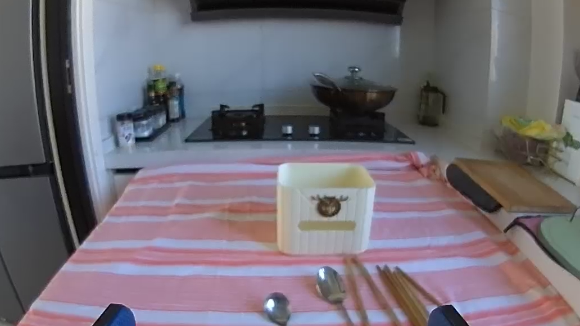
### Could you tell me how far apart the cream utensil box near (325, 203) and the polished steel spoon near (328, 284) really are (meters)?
Looks like 0.130 m.

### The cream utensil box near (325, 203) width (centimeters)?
Maybe 15.4 cm.

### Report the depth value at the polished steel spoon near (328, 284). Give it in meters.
The polished steel spoon near (328, 284) sits about 0.486 m away.

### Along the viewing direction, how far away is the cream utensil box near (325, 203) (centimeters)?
It's roughly 54.3 cm from the lens.

